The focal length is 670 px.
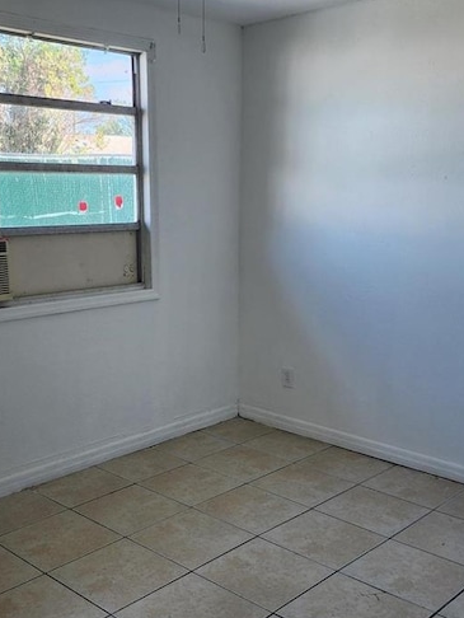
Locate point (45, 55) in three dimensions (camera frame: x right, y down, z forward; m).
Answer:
(-0.92, -1.24, 3.26)

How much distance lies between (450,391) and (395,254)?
763mm

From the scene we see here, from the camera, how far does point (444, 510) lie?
126 inches

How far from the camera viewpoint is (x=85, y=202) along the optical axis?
3518 millimetres

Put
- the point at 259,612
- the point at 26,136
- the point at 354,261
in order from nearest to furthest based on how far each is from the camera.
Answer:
the point at 259,612, the point at 26,136, the point at 354,261

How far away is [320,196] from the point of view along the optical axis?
12.8 ft

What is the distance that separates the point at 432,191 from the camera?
346 cm

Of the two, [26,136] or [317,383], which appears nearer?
[26,136]

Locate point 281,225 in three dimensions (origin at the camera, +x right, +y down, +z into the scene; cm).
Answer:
(30, -50, 412)

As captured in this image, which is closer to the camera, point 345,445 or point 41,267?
point 41,267

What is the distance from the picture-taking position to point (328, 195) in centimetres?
388

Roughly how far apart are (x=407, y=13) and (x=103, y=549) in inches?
115

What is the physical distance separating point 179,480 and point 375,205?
180cm

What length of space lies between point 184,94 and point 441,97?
4.58 feet

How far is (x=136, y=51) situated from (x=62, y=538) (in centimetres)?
251

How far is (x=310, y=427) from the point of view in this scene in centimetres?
413

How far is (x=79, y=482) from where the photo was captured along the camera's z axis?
341 cm

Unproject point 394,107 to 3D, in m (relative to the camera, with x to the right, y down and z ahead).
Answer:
(0.83, -1.03, 3.56)

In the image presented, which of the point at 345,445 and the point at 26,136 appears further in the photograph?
the point at 345,445

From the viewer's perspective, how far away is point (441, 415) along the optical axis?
355 cm

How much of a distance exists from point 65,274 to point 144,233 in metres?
0.55

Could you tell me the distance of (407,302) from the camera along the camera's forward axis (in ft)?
11.9

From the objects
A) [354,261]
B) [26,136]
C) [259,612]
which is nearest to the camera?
[259,612]
